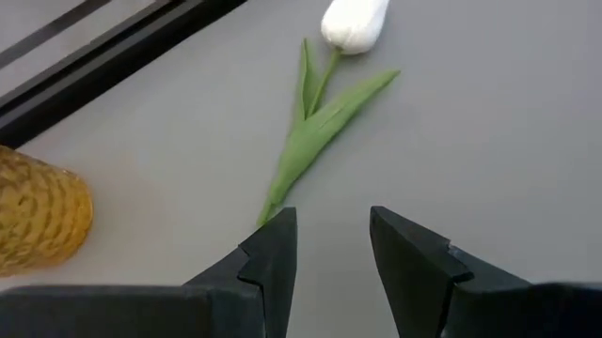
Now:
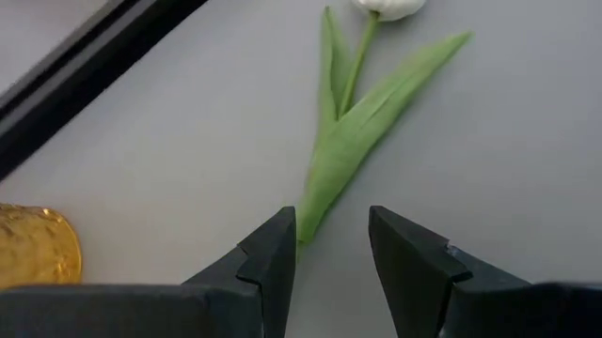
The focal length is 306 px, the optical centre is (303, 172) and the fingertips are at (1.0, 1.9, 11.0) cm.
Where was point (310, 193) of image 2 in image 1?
[282, 170]
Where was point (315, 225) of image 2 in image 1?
[282, 194]
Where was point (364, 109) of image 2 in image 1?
[325, 113]
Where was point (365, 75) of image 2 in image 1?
[328, 90]
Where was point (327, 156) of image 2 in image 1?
[296, 144]
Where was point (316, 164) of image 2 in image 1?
[288, 149]
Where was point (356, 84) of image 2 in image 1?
[321, 96]
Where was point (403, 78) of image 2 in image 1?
[354, 95]
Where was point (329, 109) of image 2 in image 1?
[300, 111]
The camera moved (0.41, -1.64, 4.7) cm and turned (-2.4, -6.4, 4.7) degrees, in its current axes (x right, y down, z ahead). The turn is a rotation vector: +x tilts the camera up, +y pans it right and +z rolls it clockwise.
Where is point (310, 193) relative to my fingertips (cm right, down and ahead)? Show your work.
Same point in image 1: (282, 170)
Lens distortion: small
Corrected for the turn = (282, 170) rotated by (2.4, 6.4, -4.7) degrees = (316, 158)
Parallax in y = 158 − 193 = -35 px
Pixels from centre = 158 − 172 = -14 px
Depth = (focal length × move down − pixels from centre × move ahead) ÷ parallax = (306 × (-1.64) − (-14) × 4.7) ÷ (-35) = (-501.84 − (-65.8)) ÷ (-35) = -436.04 ÷ (-35) = 12.5 cm
Right of the camera = (x − centre x) × depth ÷ focal length = (310 − 303) × 12.5 ÷ 306 = 0.3 cm
Down from the camera = (y − centre y) × depth ÷ focal length = (193 − 172) × 12.5 ÷ 306 = 0.9 cm
From the fingertips = (right, down, depth) − fingertips = (0.3, 0.9, 12.5) − (1.0, 1.9, 11.0) = (-0.7, -1.0, 1.5) cm
Would closing now pinch that exact spot? no
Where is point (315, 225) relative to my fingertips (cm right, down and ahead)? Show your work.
Same point in image 1: (282, 194)
Lens distortion: small
Corrected for the turn = (282, 194) rotated by (2.4, 6.4, -4.7) degrees = (318, 181)
Parallax in y = 181 − 225 = -44 px
Pixels from centre = 181 − 172 = 9 px
Depth = (focal length × move down − pixels from centre × move ahead) ÷ parallax = (306 × (-1.64) − 9 × 4.7) ÷ (-44) = (-501.84 − 42.3) ÷ (-44) = -544.14 ÷ (-44) = 12.4 cm
Right of the camera = (x − centre x) × depth ÷ focal length = (315 − 303) × 12.4 ÷ 306 = 0.5 cm
Down from the camera = (y − centre y) × depth ÷ focal length = (225 − 172) × 12.4 ÷ 306 = 2.1 cm
From the fingertips = (right, down, depth) − fingertips = (0.5, 2.1, 12.4) − (1.0, 1.9, 11.0) = (-0.5, 0.2, 1.4) cm
Would closing now pinch that exact spot? maybe
